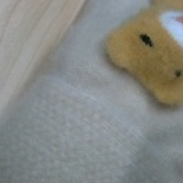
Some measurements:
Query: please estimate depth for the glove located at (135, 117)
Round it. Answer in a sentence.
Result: The image puts the glove located at (135, 117) at a depth of 0.13 m.
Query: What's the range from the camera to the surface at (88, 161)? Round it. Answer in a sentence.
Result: The surface at (88, 161) has a depth from the camera of 0.12 m.
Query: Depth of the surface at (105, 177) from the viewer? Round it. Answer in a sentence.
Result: The scene depth at the surface at (105, 177) is 0.12 m.
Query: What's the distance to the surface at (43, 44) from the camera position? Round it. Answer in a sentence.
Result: The surface at (43, 44) sits 0.18 m from the camera.
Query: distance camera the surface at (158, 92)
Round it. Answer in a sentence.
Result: From where the picture was taken, the surface at (158, 92) is about 0.13 m away.
